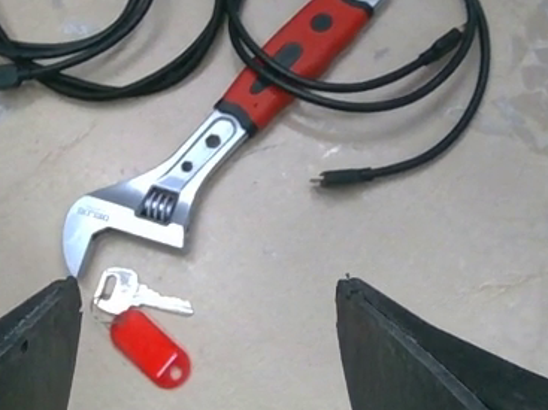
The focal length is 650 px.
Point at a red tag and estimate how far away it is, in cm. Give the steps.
Location: (141, 340)
Edges: (116, 317), (184, 382)
Apparent size = √((184 − 116)² + (382 − 317)²) = 94 px
True size ≈ 4.8 cm
Depth = focal length × true size / apparent size = 650 × 4.8 / 94 = 33.2 cm
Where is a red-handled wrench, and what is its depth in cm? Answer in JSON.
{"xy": [141, 207], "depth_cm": 35.2}
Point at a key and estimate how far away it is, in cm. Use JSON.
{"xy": [123, 295], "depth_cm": 34.8}
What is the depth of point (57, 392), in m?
0.122
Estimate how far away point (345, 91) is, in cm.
35.9
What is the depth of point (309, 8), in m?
0.387
